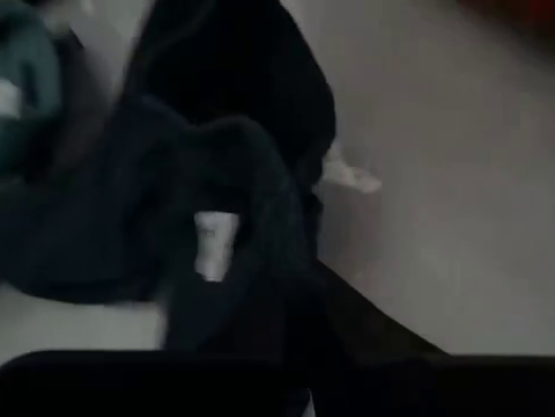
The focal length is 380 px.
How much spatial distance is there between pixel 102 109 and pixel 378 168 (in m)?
0.261

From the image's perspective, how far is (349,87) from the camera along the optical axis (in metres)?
0.295

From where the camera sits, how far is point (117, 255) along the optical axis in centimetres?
22.0

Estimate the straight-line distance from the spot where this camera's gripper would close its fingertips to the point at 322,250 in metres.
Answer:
0.140

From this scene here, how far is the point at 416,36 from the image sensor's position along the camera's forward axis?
0.977 feet

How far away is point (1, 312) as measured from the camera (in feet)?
0.965

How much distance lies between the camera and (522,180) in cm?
23.3

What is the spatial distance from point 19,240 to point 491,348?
305 mm

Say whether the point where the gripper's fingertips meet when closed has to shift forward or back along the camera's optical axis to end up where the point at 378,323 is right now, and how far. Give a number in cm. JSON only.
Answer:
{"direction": "back", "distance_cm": 4.1}

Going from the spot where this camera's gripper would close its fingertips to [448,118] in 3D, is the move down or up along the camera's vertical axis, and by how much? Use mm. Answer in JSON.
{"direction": "up", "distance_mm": 80}

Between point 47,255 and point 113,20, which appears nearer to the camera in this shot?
point 47,255

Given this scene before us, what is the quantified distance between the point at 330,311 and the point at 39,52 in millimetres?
395

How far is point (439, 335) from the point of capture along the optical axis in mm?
210

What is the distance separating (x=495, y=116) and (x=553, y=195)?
62 millimetres

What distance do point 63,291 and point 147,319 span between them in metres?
0.062

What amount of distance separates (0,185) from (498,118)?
365 mm

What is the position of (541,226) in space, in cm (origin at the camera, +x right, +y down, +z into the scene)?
(14.9, 1.0, 22.0)

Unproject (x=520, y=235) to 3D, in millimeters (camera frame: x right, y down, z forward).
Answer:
(138, 15, 220)

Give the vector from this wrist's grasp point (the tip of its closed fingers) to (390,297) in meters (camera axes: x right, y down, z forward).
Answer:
(0.063, 0.033, 0.115)

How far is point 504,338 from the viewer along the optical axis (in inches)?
7.95

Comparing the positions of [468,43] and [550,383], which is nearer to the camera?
[550,383]

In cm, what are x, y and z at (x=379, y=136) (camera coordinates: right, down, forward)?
(7.2, -5.1, 27.0)

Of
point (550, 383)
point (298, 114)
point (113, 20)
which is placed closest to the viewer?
point (550, 383)

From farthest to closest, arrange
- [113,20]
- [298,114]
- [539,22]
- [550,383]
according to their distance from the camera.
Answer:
[113,20], [539,22], [298,114], [550,383]

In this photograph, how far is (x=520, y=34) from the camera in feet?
0.900

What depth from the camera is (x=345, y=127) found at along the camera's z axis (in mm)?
281

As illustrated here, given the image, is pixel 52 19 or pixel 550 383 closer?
pixel 550 383
